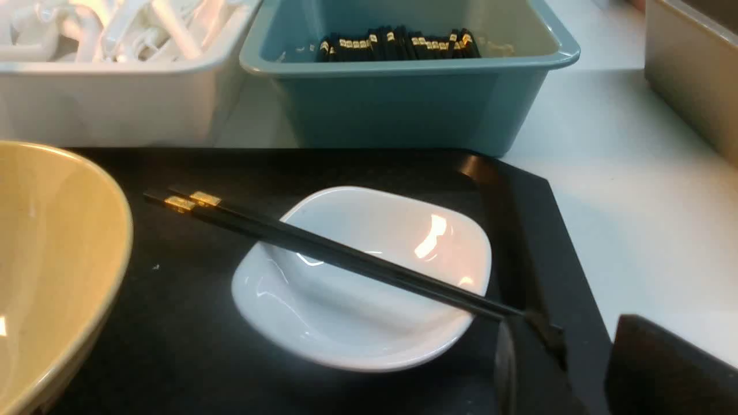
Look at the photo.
Operator: Guess how far the chopsticks at pixel x=345, y=257 is from the lens. (Unit: inches)
Robot: Around 10.1 inches.
Operator: Which is the far one, the dish at pixel x=357, y=323 or the grey container at pixel x=692, y=69?
Robot: The grey container.
Operator: In this picture, how far from the camera is the surface at x=492, y=121, in inches?
Robot: Around 15.6 inches.
Operator: Which has more distance from the camera: the surface at x=147, y=94 or the surface at x=260, y=117?
Robot: The surface at x=260, y=117.
Operator: If I'm looking through this camera, how far away is the surface at x=211, y=288, in inches?
Robot: Around 12.0 inches.
Operator: Which is at less depth: the surface at x=577, y=18 or the surface at x=699, y=162?
Robot: The surface at x=699, y=162.
Operator: I'd like to know the distance between the dish at pixel x=357, y=323 and the grey container at pixel x=692, y=69. (Unit: inches)
Robot: Around 14.1 inches.
